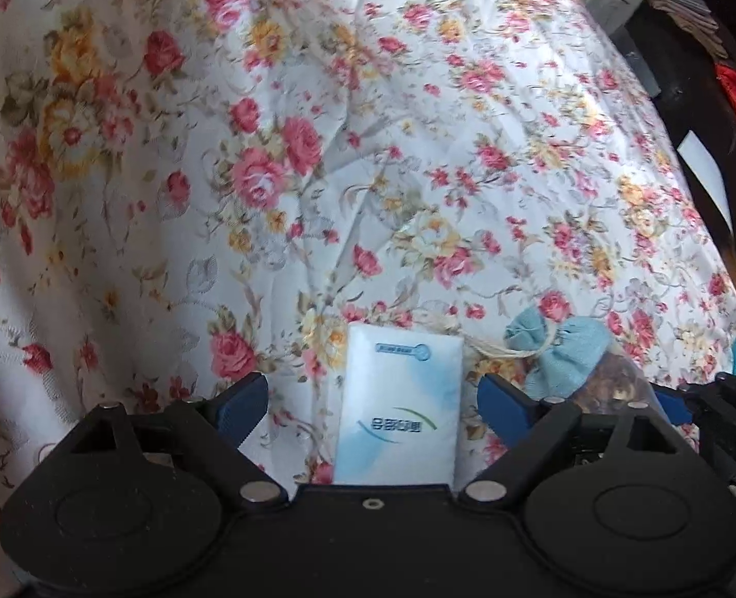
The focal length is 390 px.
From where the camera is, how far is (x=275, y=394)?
159 mm

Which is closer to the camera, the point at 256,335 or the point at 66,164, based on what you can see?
the point at 66,164

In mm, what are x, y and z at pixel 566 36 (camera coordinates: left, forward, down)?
(-188, 265, -249)

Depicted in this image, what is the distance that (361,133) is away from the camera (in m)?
0.191

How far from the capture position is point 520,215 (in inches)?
8.59

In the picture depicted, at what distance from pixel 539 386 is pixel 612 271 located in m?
0.122

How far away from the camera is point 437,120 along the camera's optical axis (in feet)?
0.748

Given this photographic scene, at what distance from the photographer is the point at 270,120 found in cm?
16.0

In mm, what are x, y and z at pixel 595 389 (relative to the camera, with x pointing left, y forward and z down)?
(-99, 144, 40)

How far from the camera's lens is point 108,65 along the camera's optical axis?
0.305 ft

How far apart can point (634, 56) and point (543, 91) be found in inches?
28.06

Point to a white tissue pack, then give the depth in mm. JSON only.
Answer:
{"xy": [400, 412], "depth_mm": 146}

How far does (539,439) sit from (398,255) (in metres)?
0.130

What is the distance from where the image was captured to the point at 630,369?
0.145 metres

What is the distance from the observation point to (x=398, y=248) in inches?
7.59

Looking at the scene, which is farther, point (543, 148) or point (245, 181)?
point (543, 148)

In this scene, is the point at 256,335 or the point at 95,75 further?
the point at 256,335

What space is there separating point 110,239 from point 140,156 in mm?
35
